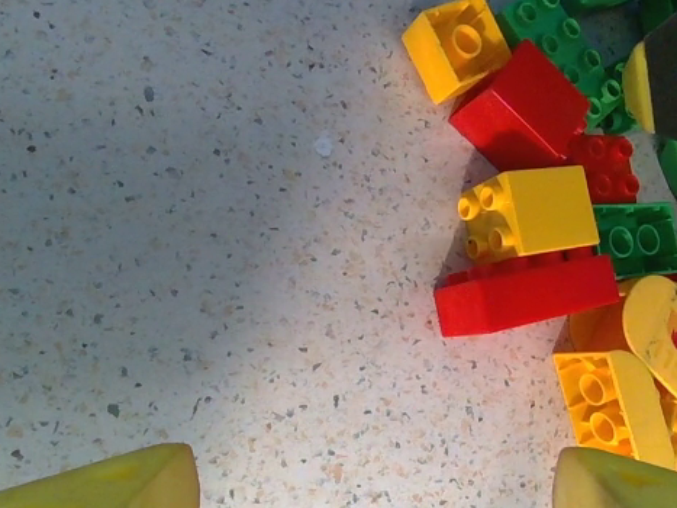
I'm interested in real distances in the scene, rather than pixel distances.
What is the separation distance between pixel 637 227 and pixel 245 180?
0.563 feet

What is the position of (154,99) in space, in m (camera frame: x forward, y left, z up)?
(0.198, 0.063, 0.053)

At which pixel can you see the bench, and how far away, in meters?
(121, 212), 0.188 meters

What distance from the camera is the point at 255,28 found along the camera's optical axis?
0.706 feet

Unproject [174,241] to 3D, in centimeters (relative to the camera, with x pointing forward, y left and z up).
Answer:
(19.2, 5.5, 0.4)

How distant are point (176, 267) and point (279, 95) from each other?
75 mm

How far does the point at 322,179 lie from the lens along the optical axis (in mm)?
214

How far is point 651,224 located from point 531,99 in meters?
0.09

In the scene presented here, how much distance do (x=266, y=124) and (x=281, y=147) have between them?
1.0 centimetres

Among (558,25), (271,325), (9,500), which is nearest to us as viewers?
(9,500)

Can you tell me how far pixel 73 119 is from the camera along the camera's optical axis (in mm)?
188

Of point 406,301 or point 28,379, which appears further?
point 406,301

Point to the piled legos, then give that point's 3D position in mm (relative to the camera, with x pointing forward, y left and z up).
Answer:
[526, 212], at (203, -69, 15)

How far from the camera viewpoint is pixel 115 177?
189 millimetres

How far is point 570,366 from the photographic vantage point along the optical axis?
22.6cm

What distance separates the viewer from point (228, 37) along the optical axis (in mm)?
211

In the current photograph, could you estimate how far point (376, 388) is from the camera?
0.677 feet

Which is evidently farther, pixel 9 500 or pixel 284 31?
pixel 284 31

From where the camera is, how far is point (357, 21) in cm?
23.1
